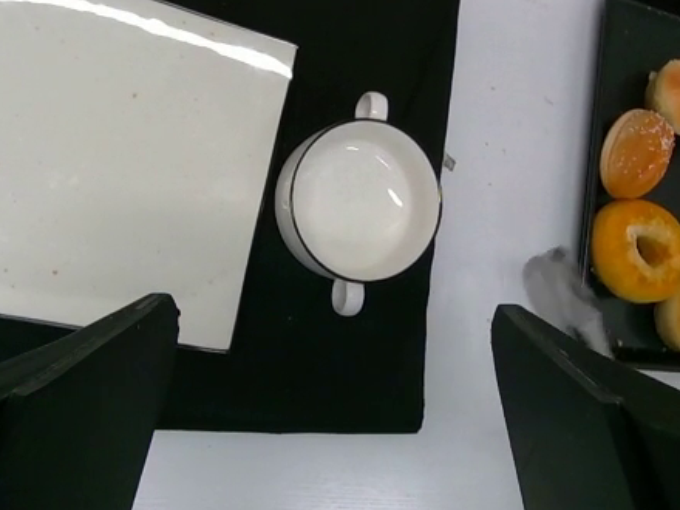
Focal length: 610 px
measured depth of the white two-handled bowl near (359, 200)	426 millimetres
the square white plate near (79, 130) camera depth	377 millimetres
depth at the spot at (57, 413)	91 millimetres
z offset the spot at (456, 492) from the spot at (212, 368)	75 millimetres
3D distance between the white two-handled bowl near (359, 200) and the spot at (456, 492)	247 millimetres
the square white plate near (79, 130) / the spot at (292, 504) distance	293 millimetres
distance the spot at (495, 244) to the spot at (212, 368)	242 millimetres
